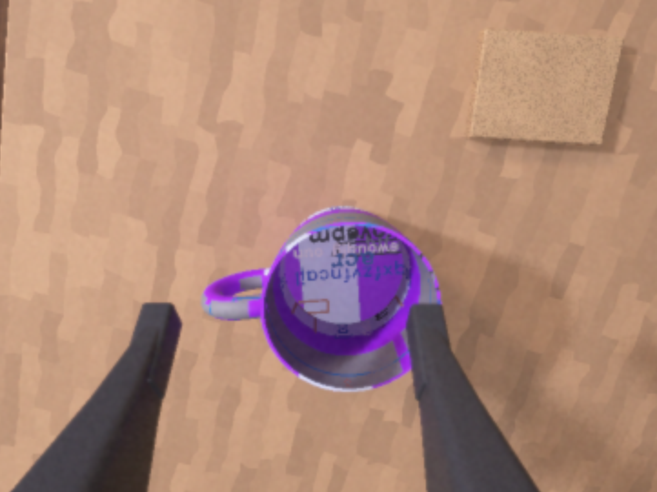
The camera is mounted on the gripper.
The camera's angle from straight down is 13 degrees.
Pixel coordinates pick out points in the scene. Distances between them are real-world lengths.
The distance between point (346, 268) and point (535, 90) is 12.3 centimeters.
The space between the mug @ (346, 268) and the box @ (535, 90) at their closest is 5.6 centimeters.
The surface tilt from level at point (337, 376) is 89 degrees.
